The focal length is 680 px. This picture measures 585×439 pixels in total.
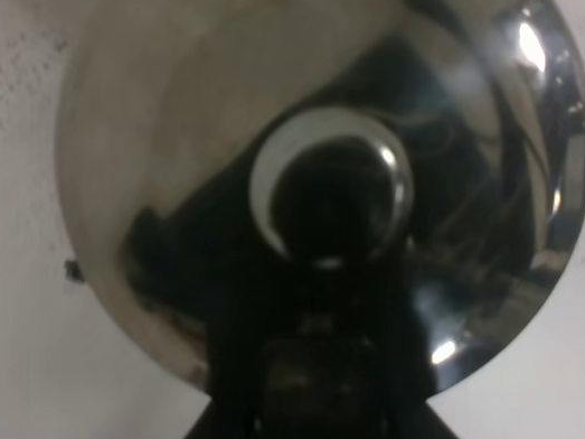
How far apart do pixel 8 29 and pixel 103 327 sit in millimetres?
97

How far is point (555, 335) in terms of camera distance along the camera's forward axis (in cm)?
21.7

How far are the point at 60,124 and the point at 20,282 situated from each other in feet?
0.199

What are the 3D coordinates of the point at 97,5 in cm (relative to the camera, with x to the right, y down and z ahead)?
(-5.5, -6.1, 19.6)

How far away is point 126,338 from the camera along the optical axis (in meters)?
0.225

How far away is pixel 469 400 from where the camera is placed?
0.733ft

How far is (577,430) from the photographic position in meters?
0.224

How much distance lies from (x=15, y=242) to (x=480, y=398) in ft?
0.523

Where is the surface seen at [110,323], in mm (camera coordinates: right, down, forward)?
(-60, 34, 224)

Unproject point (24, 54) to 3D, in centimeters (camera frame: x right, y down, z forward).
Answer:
(-8.1, -5.0, 20.8)

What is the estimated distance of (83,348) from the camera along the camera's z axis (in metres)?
0.227

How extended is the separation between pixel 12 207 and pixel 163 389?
76 mm

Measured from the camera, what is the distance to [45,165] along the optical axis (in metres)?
0.214

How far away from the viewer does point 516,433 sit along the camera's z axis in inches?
8.86

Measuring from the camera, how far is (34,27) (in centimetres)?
20.6

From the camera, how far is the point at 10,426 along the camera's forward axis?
0.235m

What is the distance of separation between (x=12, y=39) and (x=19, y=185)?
0.145 ft
